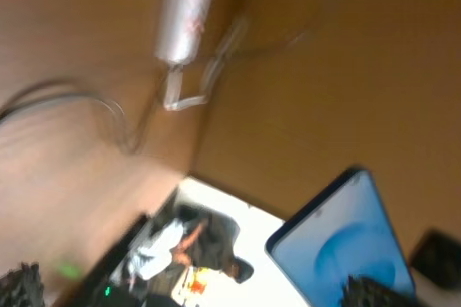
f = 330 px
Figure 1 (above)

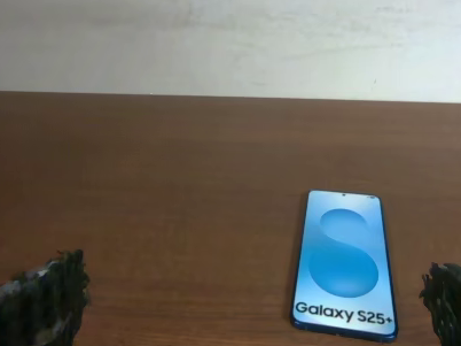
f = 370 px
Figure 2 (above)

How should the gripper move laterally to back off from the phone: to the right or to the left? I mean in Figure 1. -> left
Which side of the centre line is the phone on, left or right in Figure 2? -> right
